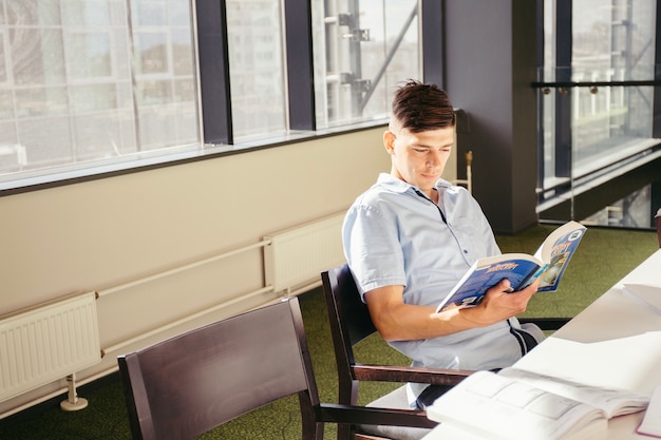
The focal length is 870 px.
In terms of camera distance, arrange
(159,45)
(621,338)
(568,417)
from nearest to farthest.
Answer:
1. (568,417)
2. (621,338)
3. (159,45)

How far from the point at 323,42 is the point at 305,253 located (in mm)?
1401

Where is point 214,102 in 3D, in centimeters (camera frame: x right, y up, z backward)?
(-57, 58, -433)

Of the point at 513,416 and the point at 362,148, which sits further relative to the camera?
the point at 362,148

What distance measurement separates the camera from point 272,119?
4895 mm

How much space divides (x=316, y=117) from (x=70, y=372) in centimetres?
232

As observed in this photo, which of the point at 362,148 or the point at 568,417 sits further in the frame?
the point at 362,148

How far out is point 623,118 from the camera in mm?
6219

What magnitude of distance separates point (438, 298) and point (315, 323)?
2.31 m

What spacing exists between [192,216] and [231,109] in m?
0.74

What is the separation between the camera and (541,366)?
1680mm

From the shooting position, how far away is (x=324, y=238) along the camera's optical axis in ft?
15.5

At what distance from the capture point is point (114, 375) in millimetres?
3678

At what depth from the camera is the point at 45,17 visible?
3.49m

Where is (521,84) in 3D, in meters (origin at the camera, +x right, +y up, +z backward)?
(1.34, 0.95, -6.14)

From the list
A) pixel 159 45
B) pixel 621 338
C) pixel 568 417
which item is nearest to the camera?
pixel 568 417

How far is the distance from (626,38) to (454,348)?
4.72 metres

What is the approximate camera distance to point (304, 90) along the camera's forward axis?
4.95 meters

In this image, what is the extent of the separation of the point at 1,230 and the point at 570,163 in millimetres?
4432

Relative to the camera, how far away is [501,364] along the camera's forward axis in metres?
2.15

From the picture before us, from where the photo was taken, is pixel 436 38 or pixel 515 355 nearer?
pixel 515 355

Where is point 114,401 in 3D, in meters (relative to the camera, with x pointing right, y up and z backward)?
(-0.85, -0.72, -3.45)

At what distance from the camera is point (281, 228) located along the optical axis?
4.55m
